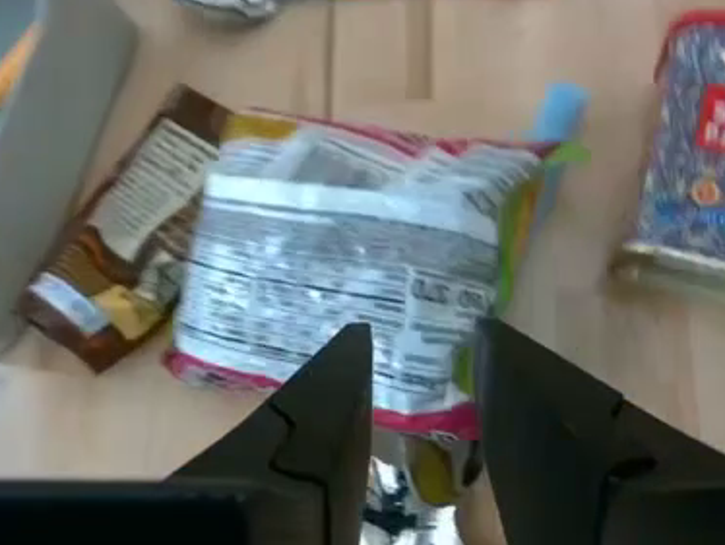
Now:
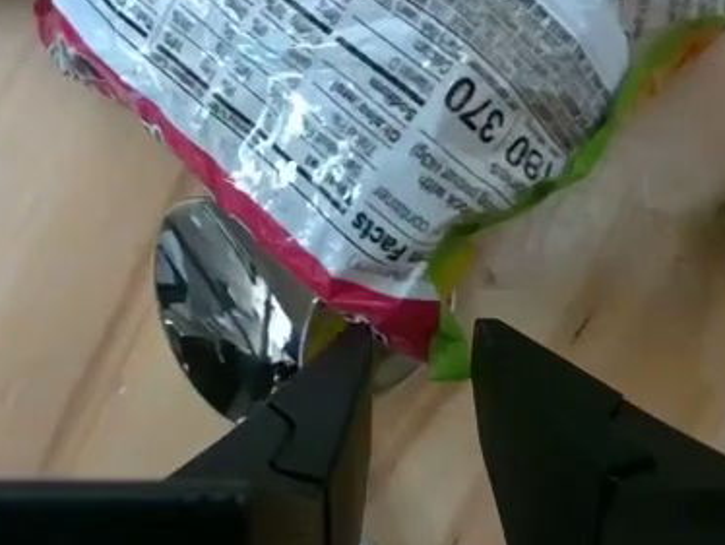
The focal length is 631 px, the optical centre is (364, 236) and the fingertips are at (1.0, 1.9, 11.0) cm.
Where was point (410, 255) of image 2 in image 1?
[440, 381]
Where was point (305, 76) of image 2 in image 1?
[339, 319]
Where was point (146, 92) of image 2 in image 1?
[256, 371]
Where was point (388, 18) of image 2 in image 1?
[366, 271]
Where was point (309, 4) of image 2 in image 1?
[325, 284]
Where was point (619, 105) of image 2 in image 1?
[505, 247]
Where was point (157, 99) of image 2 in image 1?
[265, 371]
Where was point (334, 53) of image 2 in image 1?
[348, 301]
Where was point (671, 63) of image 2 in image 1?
[522, 211]
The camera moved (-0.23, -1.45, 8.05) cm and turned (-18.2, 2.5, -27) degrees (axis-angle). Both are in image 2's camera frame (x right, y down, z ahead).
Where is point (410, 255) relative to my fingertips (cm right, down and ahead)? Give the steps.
Match in image 1: (440, 381)
Lens distortion: small
Corrected for the turn = (440, 381) rotated by (18.2, -2.5, 27) degrees = (385, 197)
Shift in y = 197 - 255 = -58 px
Pixels from centre = 197 - 236 = -39 px
Depth = (focal length * move down - pixels from centre * move ahead) / shift = (631 * (-1.45) - (-39) * 8.05) / (-58) = (-914.95 - (-313.95)) / (-58) = -601 / (-58) = 10.4 cm
Right of the camera = (x - centre x) * depth / focal length = (410 - 364) * 10.4 / 631 = 0.8 cm
Down from the camera = (y - centre y) * depth / focal length = (255 - 236) * 10.4 / 631 = 0.3 cm
Offset = (right, down, depth) - fingertips = (0.8, 0.3, 10.4) - (1.0, 1.9, 11.0) = (-0.2, -1.6, -0.6) cm
Between the fingers? maybe
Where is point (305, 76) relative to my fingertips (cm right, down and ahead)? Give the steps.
Match in image 1: (339, 319)
Lens distortion: small
Corrected for the turn = (339, 319) rotated by (18.2, -2.5, 27) degrees = (323, 97)
Shift in y = 97 - 76 = 21 px
Pixels from centre = 97 - 236 = -139 px
Depth = (focal length * move down - pixels from centre * move ahead) / shift = (631 * (-1.45) - (-139) * 8.05) / 21 = (-914.95 - (-1118.95)) / 21 = 204 / 21 = 9.7 cm
Right of the camera = (x - centre x) * depth / focal length = (305 - 364) * 9.7 / 631 = -0.9 cm
Down from the camera = (y - centre y) * depth / focal length = (76 - 236) * 9.7 / 631 = -2.5 cm
Offset = (right, down, depth) - fingertips = (-0.9, -2.5, 9.7) - (1.0, 1.9, 11.0) = (-1.9, -4.4, -1.3) cm
Between the fingers? no
